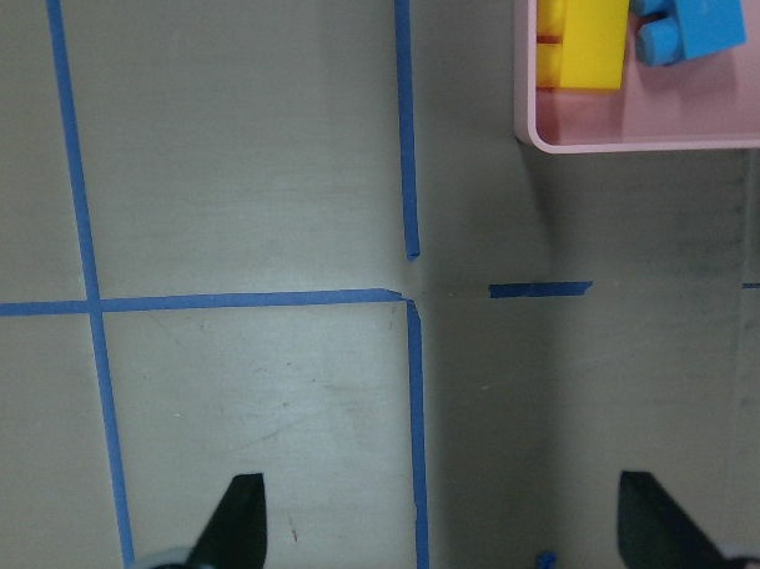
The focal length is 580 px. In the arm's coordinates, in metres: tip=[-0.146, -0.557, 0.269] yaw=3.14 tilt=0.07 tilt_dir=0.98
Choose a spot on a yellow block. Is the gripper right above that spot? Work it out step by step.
Yellow block: at (587, 14)
Where the gripper would land: (430, 290)
Gap right in the picture ≈ 0.099 m
Gap up in the picture ≈ 0.183 m
Picture right, in the arm's axes = (cos(yaw), sin(yaw)) = (cos(3.14), sin(3.14)) = (-1.000, 0.002)
Picture up, in the arm's axes = (-sin(yaw), cos(yaw)) = (-0.002, -1.000)
Move = gap right × picture right + gap up × picture up = 0.099 × (-1.000, 0.002) + 0.183 × (-0.002, -1.000) = (-0.099, -0.183) m
Goal = tip + move = (-0.146, -0.557) + (-0.099, -0.183) = (-0.245, -0.740) m
Length of the move = √((-0.099)² + (-0.183)²) = 0.208 m
Lined up (within 0.02 m)? 0.208 ≥ 0.02, so no
